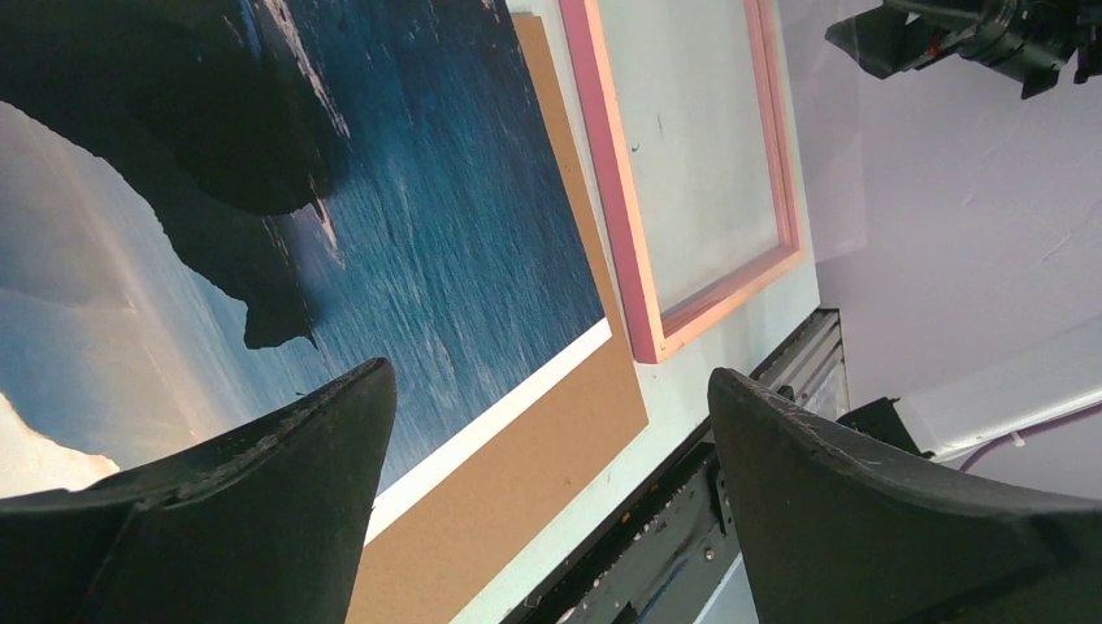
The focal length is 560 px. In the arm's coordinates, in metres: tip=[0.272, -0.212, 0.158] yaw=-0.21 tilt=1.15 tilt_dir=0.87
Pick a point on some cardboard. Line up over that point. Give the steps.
Cardboard: at (448, 545)
Where the gripper would land: (313, 367)
Error right in the picture ~ 0.076 m
Error up in the picture ~ -0.099 m
Picture right, in the arm's axes = (cos(yaw), sin(yaw)) = (cos(-0.21), sin(-0.21)) = (0.978, -0.208)
Picture up, in the arm's axes = (-sin(yaw), cos(yaw)) = (0.208, 0.978)
Move = error right * picture right + error up * picture up = 0.076 * (0.978, -0.208) + (-0.099) * (0.208, 0.978) = (0.054, -0.113) m
New position = tip + move = (0.272, -0.212) + (0.054, -0.113) = (0.326, -0.325) m
Distance to move = sqrt(0.054**2 + (-0.113)**2) = 0.125 m
Lined up before moving (within 0.02 m)? 0.125 >= 0.02, so no
